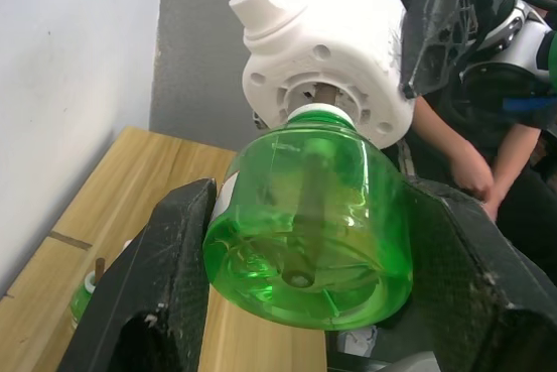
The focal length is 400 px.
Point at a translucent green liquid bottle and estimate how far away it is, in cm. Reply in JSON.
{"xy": [306, 249], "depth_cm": 7.6}
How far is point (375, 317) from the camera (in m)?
0.09
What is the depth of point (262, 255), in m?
0.08
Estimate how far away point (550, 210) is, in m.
1.03
